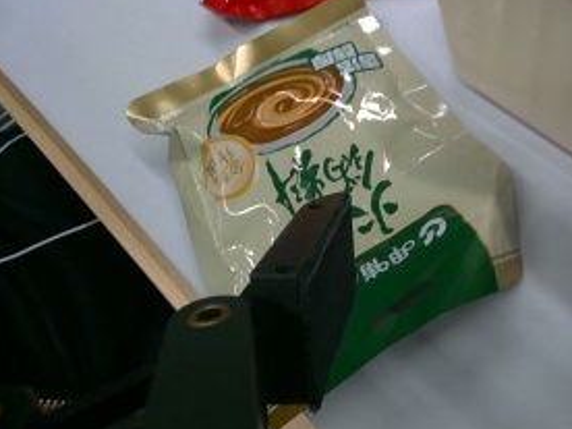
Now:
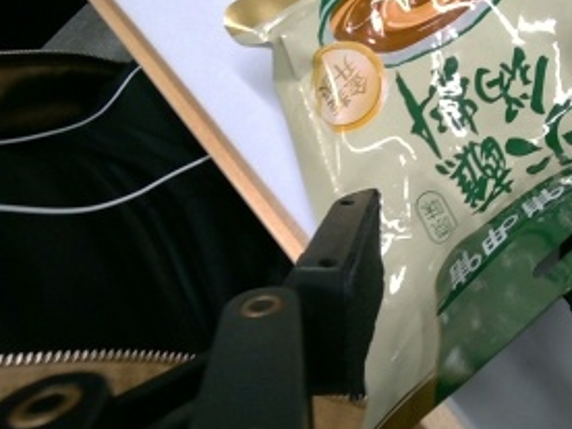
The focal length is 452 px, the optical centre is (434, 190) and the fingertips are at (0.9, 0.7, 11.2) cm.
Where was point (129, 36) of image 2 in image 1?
[23, 113]
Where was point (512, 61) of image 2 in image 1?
[350, 153]
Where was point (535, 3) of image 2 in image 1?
[366, 115]
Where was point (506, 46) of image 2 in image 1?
[346, 143]
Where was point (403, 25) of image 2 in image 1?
[272, 125]
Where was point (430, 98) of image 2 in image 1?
[290, 177]
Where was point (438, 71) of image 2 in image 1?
[297, 159]
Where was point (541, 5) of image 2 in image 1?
[370, 116]
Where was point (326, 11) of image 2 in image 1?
[214, 111]
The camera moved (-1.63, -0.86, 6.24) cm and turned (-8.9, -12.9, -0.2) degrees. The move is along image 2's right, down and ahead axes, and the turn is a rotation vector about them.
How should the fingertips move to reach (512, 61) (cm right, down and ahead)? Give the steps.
Match in image 1: (350, 153)
Lens distortion: small
Corrected for the turn = (350, 153) rotated by (8.9, 12.9, 0.2) degrees = (452, 82)
Disparity in x = 452 - 512 = -60 px
Pixels from centre = 452 - 434 = 18 px
Depth = (focal length · move right - pixels from centre · move ahead) / disparity = (452 · (-1.63) - 18 · 6.24) / (-60) = (-736.76 - 112.32) / (-60) = -849.08 / (-60) = 14.2 cm
Right of the camera = (x - centre x) · depth / focal length = (512 - 434) · 14.2 / 452 = 2.5 cm
Down from the camera = (y - centre y) · depth / focal length = (61 - 190) · 14.2 / 452 = -4.1 cm
From the fingertips = (right, down, depth) - fingertips = (2.5, -4.1, 14.2) - (0.9, 0.7, 11.2) = (1.6, -4.8, 3.0) cm
Between the fingers? no
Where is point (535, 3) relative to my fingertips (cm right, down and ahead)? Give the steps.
Match in image 1: (366, 115)
Lens distortion: small
Corrected for the turn = (366, 115) rotated by (8.9, 12.9, 0.2) degrees = (468, 41)
Disparity in x = 468 - 535 = -67 px
Pixels from centre = 468 - 434 = 34 px
Depth = (focal length · move right - pixels from centre · move ahead) / disparity = (452 · (-1.63) - 34 · 6.24) / (-67) = (-736.76 - 212.16) / (-67) = -948.92 / (-67) = 14.2 cm
Right of the camera = (x - centre x) · depth / focal length = (535 - 434) · 14.2 / 452 = 3.2 cm
Down from the camera = (y - centre y) · depth / focal length = (3 - 190) · 14.2 / 452 = -5.9 cm
From the fingertips = (right, down, depth) - fingertips = (3.2, -5.9, 14.2) - (0.9, 0.7, 11.2) = (2.3, -6.6, 3.0) cm
Between the fingers? no
